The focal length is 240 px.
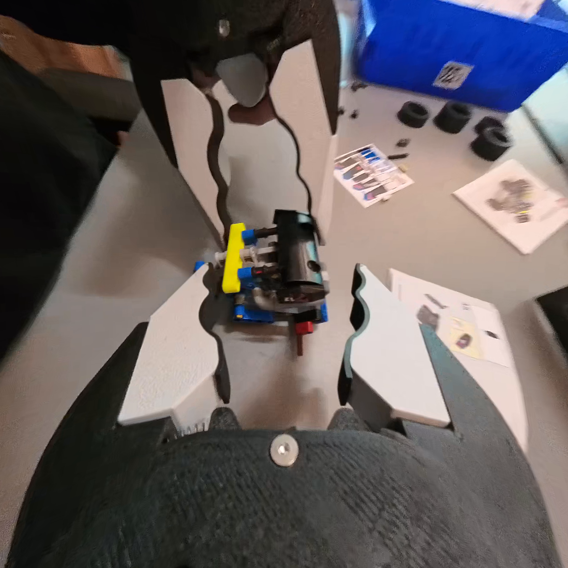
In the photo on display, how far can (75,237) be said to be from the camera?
0.673 ft

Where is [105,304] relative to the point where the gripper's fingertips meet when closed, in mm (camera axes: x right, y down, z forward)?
(-139, 31, 32)

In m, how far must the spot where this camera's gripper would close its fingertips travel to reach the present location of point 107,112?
0.364

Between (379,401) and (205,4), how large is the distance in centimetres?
17.1

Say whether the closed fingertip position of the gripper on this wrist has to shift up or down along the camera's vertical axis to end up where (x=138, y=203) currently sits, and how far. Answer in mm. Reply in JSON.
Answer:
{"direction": "up", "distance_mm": 62}

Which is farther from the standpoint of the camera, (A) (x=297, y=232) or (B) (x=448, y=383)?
(A) (x=297, y=232)

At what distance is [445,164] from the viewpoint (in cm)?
31.9

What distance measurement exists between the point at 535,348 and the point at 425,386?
0.796ft

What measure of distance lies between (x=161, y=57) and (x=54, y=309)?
182 millimetres

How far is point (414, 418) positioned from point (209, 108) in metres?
0.158

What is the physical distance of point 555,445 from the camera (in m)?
0.182

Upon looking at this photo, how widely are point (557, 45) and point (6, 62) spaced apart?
1.980ft

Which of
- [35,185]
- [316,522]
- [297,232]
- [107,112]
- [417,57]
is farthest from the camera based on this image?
[417,57]

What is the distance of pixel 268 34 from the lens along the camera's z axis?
113mm

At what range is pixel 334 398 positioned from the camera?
177 mm

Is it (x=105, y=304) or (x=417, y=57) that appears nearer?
(x=105, y=304)

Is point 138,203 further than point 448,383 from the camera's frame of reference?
Yes

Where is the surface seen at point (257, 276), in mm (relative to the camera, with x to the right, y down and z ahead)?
(-15, -4, 137)

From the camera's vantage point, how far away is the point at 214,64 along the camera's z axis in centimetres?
12.2

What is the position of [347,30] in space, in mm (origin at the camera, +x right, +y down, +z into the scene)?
(123, -493, 463)

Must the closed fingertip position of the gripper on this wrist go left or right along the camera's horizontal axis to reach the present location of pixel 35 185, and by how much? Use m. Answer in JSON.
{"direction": "left", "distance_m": 0.175}

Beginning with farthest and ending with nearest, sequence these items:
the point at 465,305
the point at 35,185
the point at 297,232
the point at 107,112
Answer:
the point at 107,112 > the point at 465,305 > the point at 35,185 > the point at 297,232

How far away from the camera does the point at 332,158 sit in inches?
5.25

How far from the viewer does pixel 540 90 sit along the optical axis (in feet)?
1.509

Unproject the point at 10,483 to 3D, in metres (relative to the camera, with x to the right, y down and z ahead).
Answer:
(-0.156, 0.114, 0.136)

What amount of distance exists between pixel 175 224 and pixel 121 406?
195 mm

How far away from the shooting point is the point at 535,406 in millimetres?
193
